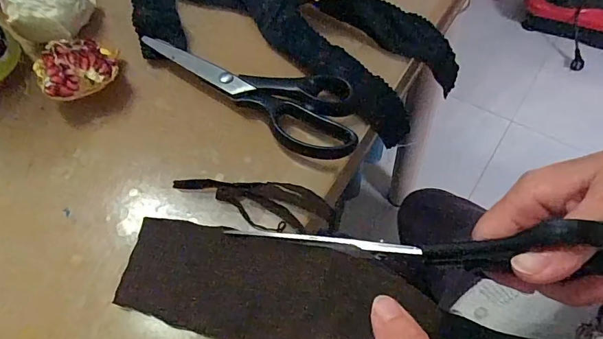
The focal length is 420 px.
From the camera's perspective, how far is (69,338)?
0.255 meters

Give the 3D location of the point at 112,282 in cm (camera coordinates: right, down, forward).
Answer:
(-12.2, 7.3, 27.3)

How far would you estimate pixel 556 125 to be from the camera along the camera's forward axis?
1415 mm

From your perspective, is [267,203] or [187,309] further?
[267,203]

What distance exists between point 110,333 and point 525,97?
4.688ft

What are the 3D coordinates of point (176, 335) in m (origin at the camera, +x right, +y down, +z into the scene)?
(-0.076, 0.100, 0.254)

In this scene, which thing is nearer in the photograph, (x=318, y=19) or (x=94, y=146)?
(x=94, y=146)

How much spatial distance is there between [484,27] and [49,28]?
1374 mm

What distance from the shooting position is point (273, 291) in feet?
0.825

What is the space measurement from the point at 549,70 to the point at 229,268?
1422 millimetres

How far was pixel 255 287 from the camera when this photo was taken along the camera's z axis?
25.5cm

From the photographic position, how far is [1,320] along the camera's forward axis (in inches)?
10.43

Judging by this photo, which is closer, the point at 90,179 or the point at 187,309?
the point at 187,309

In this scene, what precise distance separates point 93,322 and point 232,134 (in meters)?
0.160

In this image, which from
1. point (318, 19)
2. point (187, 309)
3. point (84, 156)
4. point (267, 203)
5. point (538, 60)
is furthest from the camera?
point (538, 60)

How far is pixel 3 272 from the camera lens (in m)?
0.281

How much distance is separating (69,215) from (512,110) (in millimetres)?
1385

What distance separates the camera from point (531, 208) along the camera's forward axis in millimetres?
216

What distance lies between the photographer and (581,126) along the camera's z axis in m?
1.413

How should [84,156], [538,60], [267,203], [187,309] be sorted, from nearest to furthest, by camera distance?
[187,309], [267,203], [84,156], [538,60]

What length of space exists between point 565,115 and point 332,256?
4.757ft

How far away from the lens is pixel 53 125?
0.345 meters

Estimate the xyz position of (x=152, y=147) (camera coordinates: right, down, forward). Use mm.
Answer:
(-115, -17, 325)
